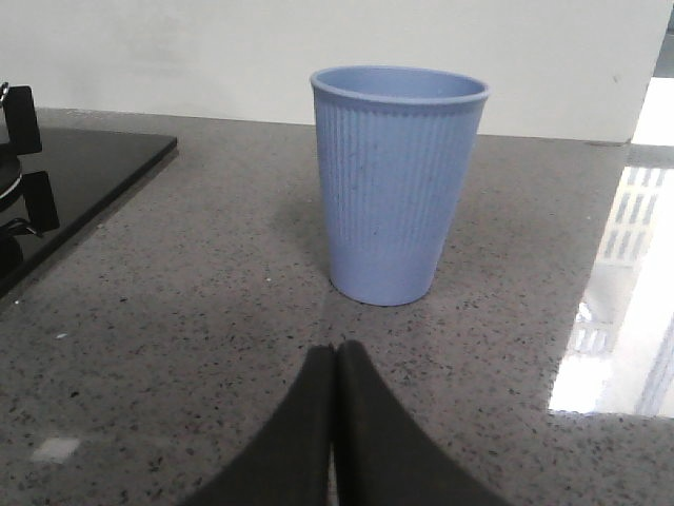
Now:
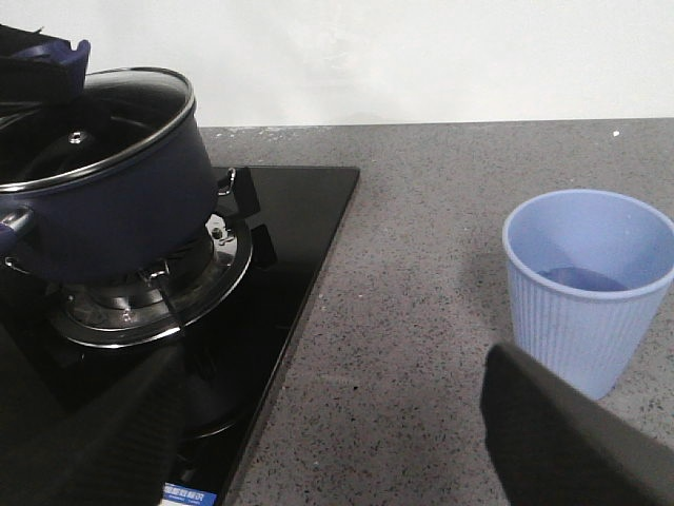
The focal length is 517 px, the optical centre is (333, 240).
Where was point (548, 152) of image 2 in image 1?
hidden
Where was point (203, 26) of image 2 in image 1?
out of view
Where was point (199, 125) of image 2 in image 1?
out of view
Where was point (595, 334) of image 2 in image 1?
[404, 171]
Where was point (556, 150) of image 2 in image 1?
hidden
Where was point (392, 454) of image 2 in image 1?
[158, 357]
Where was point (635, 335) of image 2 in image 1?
[446, 187]
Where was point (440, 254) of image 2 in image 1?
[256, 201]
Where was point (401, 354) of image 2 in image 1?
[193, 271]
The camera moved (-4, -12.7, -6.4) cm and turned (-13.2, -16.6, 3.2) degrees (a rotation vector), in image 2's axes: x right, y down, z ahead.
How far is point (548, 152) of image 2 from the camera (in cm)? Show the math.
Match in image 1: hidden, so can't triangulate
Depth ≈ 51.4 cm
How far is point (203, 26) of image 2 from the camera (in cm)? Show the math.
Match in image 1: out of view, so can't triangulate
Depth ≈ 58.6 cm
